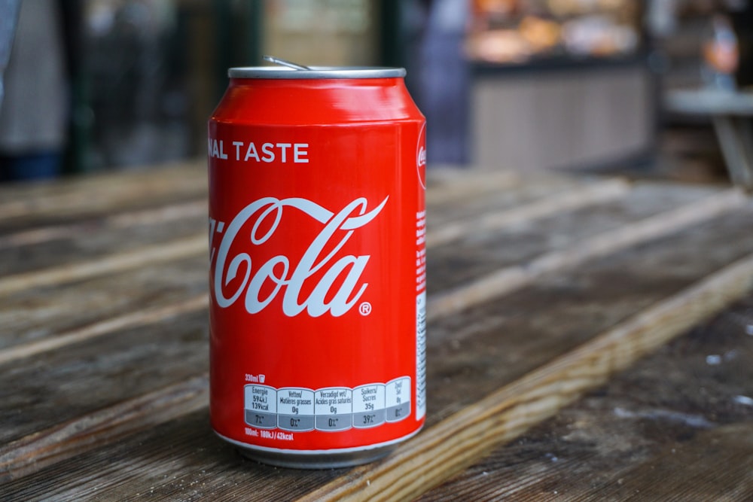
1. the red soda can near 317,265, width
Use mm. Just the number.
63
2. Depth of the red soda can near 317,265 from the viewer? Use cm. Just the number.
41.4
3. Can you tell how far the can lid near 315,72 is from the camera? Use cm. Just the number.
41.7
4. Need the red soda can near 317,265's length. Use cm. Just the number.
11.8
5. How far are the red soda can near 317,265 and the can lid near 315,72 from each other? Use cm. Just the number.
5.7
